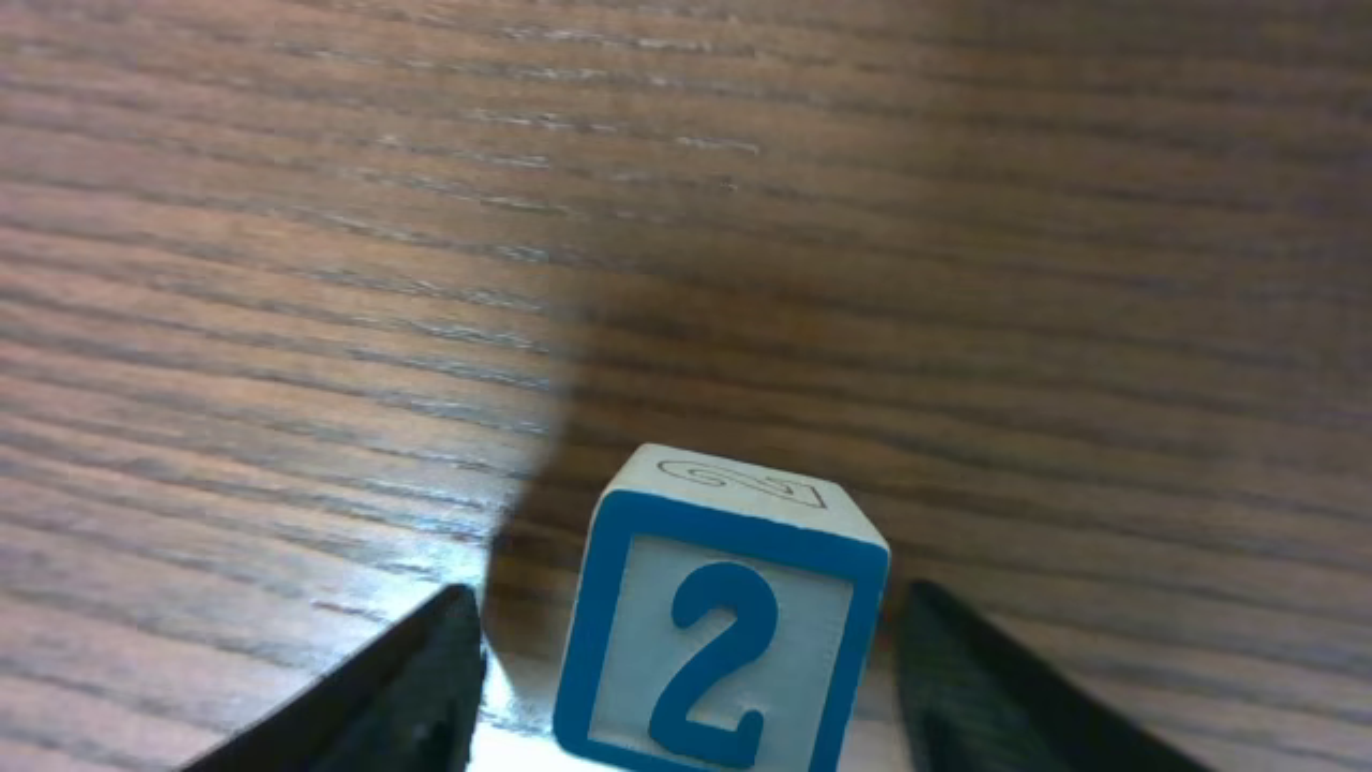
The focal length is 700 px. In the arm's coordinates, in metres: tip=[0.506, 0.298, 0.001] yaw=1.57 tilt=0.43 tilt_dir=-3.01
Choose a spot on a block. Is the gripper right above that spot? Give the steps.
Block: at (736, 560)
Going straight down, the gripper lands at: (678, 638)
Error right in the picture ≈ 0.007 m
Error up in the picture ≈ 0.018 m
Picture right, in the arm's axes = (cos(yaw), sin(yaw)) = (cos(1.57), sin(1.57)) = (0.001, 1.000)
Picture up, in the arm's axes = (-sin(yaw), cos(yaw)) = (-1.000, 0.001)
Move = error right × picture right + error up × picture up = 0.007 × (0.001, 1.000) + 0.018 × (-1.000, 0.001) = (-0.018, 0.007) m
Goal = tip + move = (0.506, 0.298) + (-0.018, 0.007) = (0.488, 0.305) m
Distance to move = √((-0.018)² + 0.007²) = 0.019 m
Lined up (within 0.02 m)? 0.019 < 0.02, so yes
